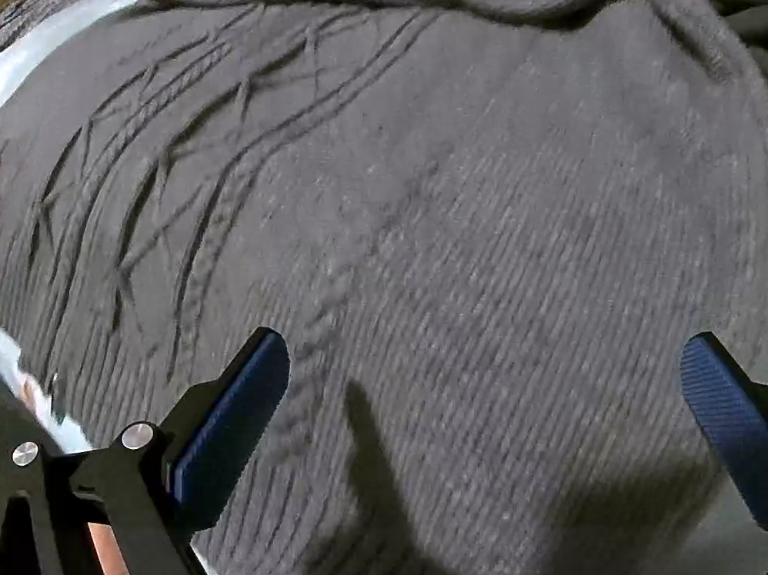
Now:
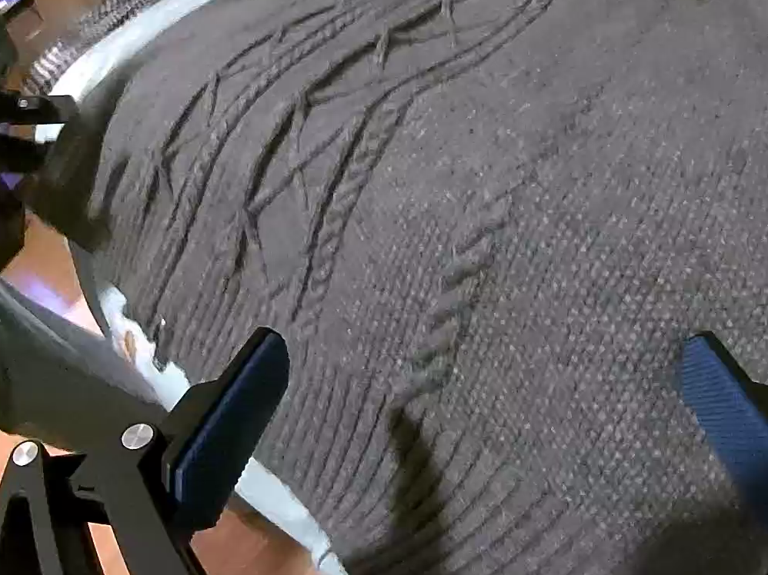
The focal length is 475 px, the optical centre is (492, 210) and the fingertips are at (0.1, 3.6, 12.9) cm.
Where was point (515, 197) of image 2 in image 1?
[357, 271]
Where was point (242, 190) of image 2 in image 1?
[114, 247]
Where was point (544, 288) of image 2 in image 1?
[387, 363]
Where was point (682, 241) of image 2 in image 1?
[521, 316]
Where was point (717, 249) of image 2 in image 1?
[557, 323]
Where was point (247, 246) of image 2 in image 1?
[122, 305]
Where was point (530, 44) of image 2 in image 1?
[388, 92]
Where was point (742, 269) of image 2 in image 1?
[582, 342]
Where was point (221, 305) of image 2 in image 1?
[105, 362]
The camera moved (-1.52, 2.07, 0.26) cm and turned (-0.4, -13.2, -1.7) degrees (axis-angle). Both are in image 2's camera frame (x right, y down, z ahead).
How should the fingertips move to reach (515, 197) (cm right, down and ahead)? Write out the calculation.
In image 1: (357, 271)
Lens distortion: small
Corrected for the turn = (357, 271) rotated by (0.4, 13.2, 1.7) degrees = (468, 263)
Shift in y = 263 − 197 = 66 px
Pixels from centre = 263 − 210 = 53 px
Depth = (focal length × move down − pixels from centre × move ahead) ÷ shift = (475 × 2.07 − 53 × 0.26) ÷ 66 = (983.25 − 13.78) ÷ 66 = 969.47 ÷ 66 = 14.7 cm
Right of the camera = (x − centre x) × depth ÷ focal length = (515 − 492) × 14.7 ÷ 475 = 0.7 cm
Down from the camera = (y − centre y) × depth ÷ focal length = (197 − 210) × 14.7 ÷ 475 = -0.4 cm
From the fingertips = (right, down, depth) − fingertips = (0.7, -0.4, 14.7) − (0.1, 3.6, 12.9) = (0.6, -4.0, 1.8) cm
Between the fingers? no
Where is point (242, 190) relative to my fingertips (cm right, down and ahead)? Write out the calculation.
In image 1: (114, 247)
Lens distortion: too large to triangulate
Estimated depth ≈ 19.6 cm
Right of the camera ≈ -11.5 cm
Down from the camera ≈ -0.9 cm
From the fingertips = (right, down, depth) − fingertips = (-11.5, -0.9, 19.6) − (0.1, 3.6, 12.9) = (-11.6, -4.5, 6.7) cm
Between the fingers? no
